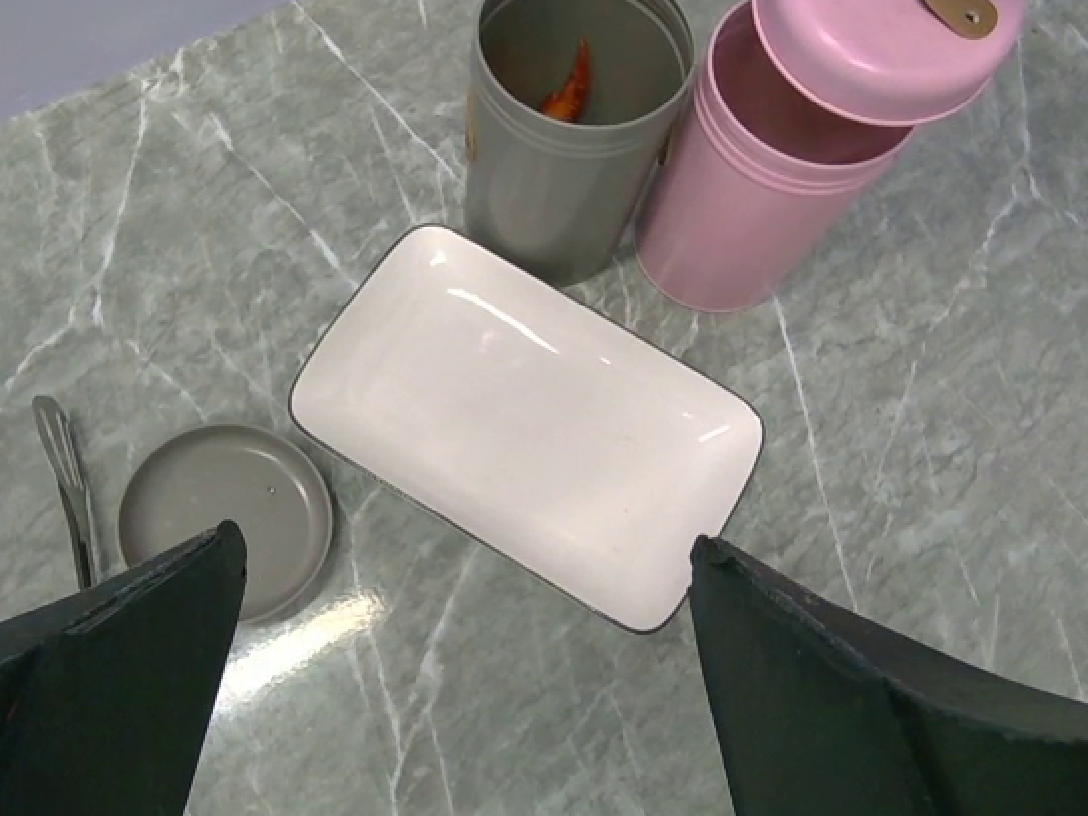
how far away is the pink canister from the camera in this shot
Reply in plain English.
Answer: About 311 mm.
How long is the white tray please? Reply in plain English.
Answer: I'd guess 250 mm.
Depth reading at the smooth pink cup? Reply in plain English.
Answer: Close to 367 mm.
